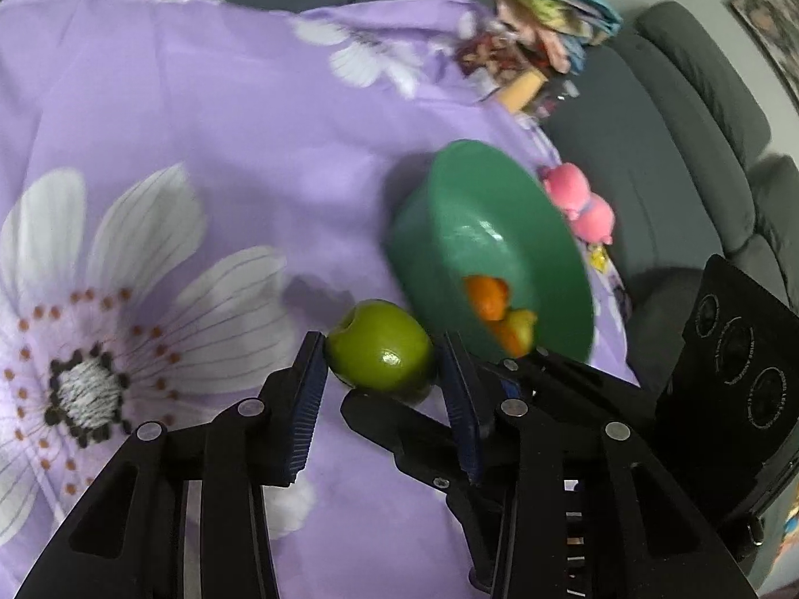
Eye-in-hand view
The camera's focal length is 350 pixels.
Out of the green lime-like fruit at (380,349) and the green bowl at (479,215), the one further from the camera is the green bowl.
The true width of the green lime-like fruit at (380,349) is 35 millimetres.
From the lens, the purple flowered cloth at (166,184) is about 175 millimetres away.
The actual distance between the green lime-like fruit at (380,349) and the purple flowered cloth at (166,184) is close to 160 millimetres.
